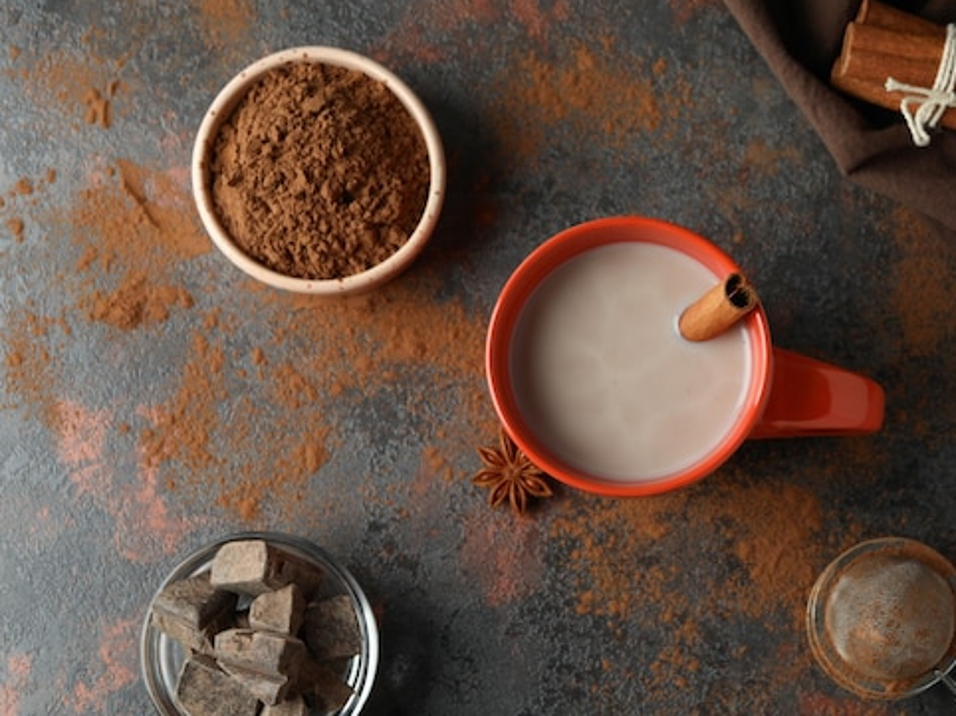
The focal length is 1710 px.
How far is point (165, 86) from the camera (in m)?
0.591
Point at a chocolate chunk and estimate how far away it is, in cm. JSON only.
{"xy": [262, 570], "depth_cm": 54.2}
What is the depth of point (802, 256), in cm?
59.3
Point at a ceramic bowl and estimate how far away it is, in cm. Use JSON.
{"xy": [225, 114], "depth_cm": 56.5}
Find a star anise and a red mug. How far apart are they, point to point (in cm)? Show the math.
Star anise: at (510, 477), depth ≈ 58.0 cm
Red mug: at (736, 419), depth ≈ 55.3 cm
Offset in the image plane ≈ 7.8 cm
Depth offset = 58.0 - 55.3 = 2.7 cm
Total distance = sqrt(offset in the image plane^2 + depth offset^2) = sqrt(7.8^2 + 2.7^2) = 8.3 cm
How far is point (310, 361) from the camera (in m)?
0.587
